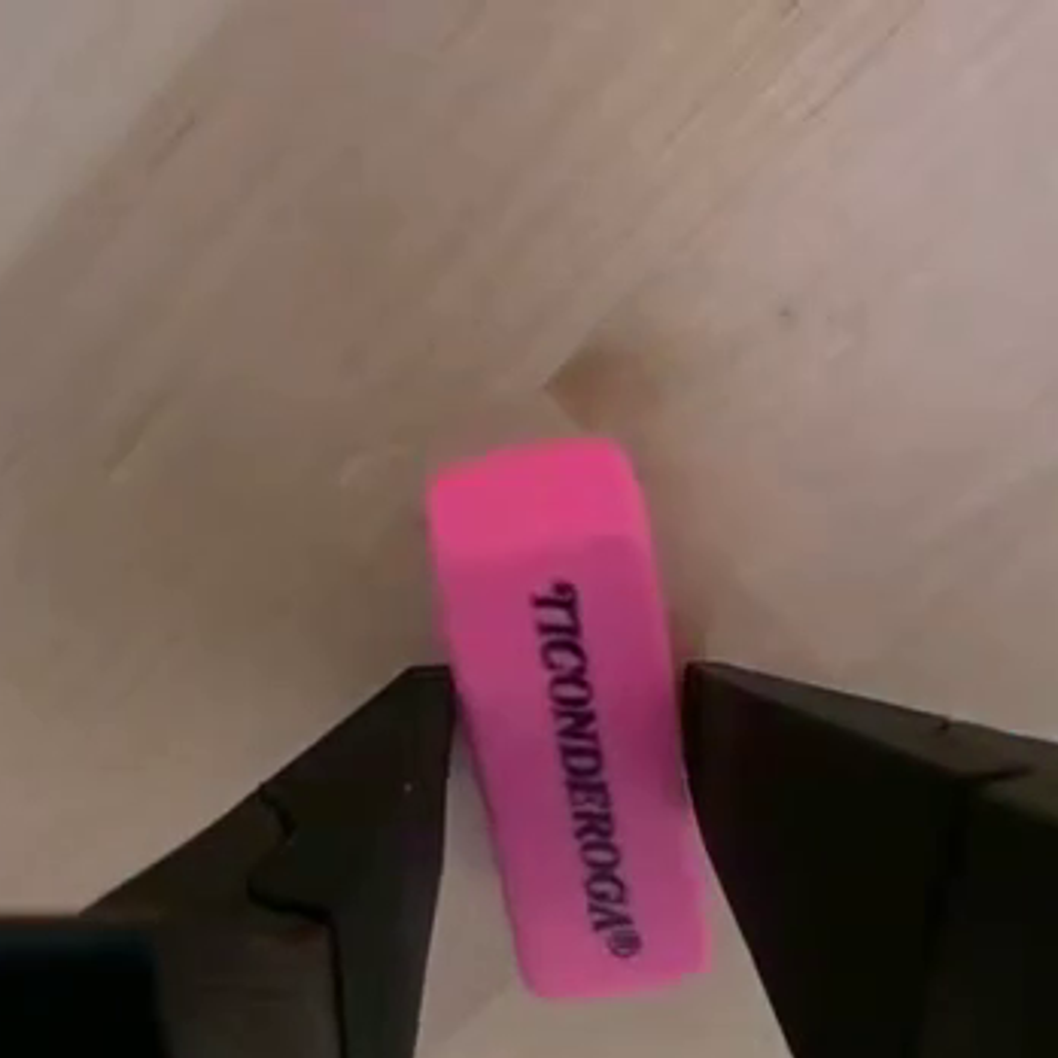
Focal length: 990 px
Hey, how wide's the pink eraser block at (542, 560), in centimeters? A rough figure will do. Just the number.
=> 2
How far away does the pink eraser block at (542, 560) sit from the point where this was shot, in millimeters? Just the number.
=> 94
